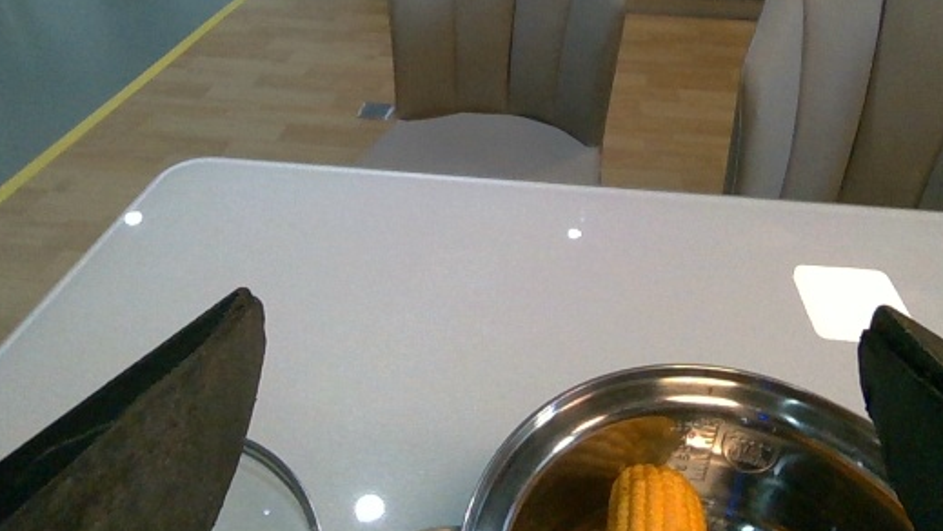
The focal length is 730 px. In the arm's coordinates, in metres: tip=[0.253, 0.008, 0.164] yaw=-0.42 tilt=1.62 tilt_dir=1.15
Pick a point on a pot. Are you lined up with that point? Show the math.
Pot: at (531, 486)
Where the gripper would land if lowered straight down: below the picture
Offset right in the picture ≈ 0.016 m
Offset up in the picture ≈ 0.146 m
Picture right, in the arm's axes = (cos(yaw), sin(yaw)) = (cos(-0.42), sin(-0.42)) = (0.913, -0.408)
Picture up, in the arm's axes = (-sin(yaw), cos(yaw)) = (0.408, 0.913)
Move = offset right * picture right + offset up * picture up = 0.016 * (0.913, -0.408) + 0.146 * (0.408, 0.913) = (0.074, 0.127) m
Target = tip + move = (0.253, 0.008) + (0.074, 0.127) = (0.327, 0.135) m
Distance to move = sqrt(0.074^2 + 0.127^2) = 0.147 m
Lined up (within 0.02 m)? 0.147 >= 0.02, so no
